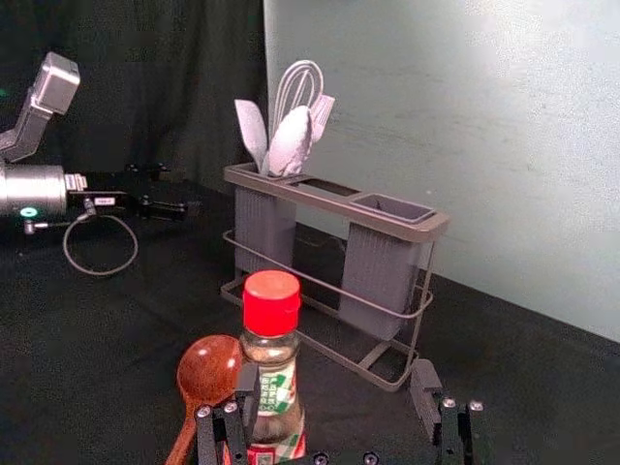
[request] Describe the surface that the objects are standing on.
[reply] They are on a flat surface covered in black cloth.
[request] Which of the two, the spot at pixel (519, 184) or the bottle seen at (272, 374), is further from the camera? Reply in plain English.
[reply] The farther one is the spot at pixel (519, 184).
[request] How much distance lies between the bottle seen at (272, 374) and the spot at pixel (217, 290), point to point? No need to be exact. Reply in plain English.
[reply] My estimate is 30 centimeters.
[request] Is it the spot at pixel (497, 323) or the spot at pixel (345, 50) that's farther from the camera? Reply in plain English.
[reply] The spot at pixel (345, 50) is further away.
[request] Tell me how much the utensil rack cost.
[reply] I can't tell what the rack cost, as no price is visible in the photo.
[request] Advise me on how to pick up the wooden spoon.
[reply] Grip it by its handle and lift it gently, keeping clear of the jar beside it.
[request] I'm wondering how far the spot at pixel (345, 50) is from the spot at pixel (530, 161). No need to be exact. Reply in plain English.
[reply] roughly 49 centimeters
